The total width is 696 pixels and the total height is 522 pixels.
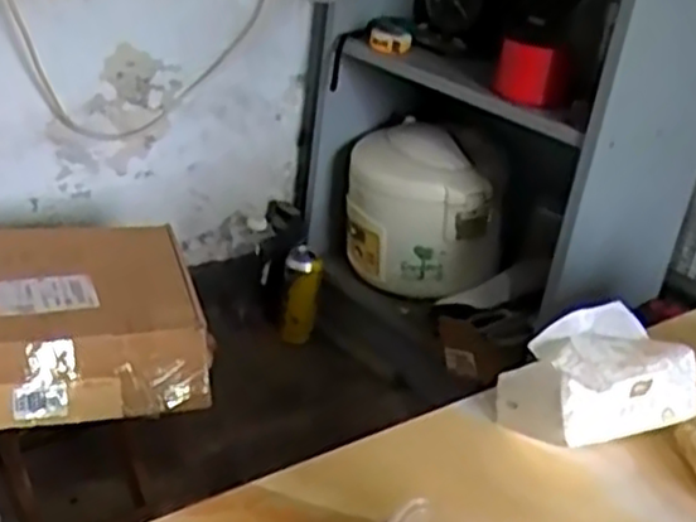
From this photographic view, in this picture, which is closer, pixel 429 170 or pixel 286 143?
pixel 429 170

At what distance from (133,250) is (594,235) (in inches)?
22.32

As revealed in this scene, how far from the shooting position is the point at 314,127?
53.70 inches

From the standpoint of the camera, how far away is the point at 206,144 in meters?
1.302

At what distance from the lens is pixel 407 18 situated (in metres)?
1.307

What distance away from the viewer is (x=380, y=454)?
68.2cm

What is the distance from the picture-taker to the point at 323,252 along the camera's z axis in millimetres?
1455

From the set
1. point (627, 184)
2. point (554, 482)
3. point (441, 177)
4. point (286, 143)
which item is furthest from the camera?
point (286, 143)

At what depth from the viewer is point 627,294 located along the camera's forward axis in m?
1.227

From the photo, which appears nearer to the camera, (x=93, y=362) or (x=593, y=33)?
(x=93, y=362)

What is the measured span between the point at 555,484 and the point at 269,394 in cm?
64.6

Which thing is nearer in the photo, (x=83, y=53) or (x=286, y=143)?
(x=83, y=53)

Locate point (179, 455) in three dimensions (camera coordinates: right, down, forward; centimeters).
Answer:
(-23.5, 27.1, 122.1)

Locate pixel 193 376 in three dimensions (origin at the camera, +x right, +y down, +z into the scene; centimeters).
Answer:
(-15.2, 11.4, 86.3)

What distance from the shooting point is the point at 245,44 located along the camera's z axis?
125.8 centimetres

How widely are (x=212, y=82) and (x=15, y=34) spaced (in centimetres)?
29.8

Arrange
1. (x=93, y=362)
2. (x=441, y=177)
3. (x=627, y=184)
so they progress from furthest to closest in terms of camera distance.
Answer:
(x=441, y=177)
(x=627, y=184)
(x=93, y=362)

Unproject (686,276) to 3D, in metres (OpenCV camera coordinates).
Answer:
(0.505, 0.024, 1.339)

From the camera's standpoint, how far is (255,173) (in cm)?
137.4

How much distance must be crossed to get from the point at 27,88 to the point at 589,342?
2.523 feet

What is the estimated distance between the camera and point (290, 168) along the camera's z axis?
140.3 cm

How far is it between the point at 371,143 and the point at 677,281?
19.83 inches

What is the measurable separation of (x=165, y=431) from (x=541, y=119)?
0.647m
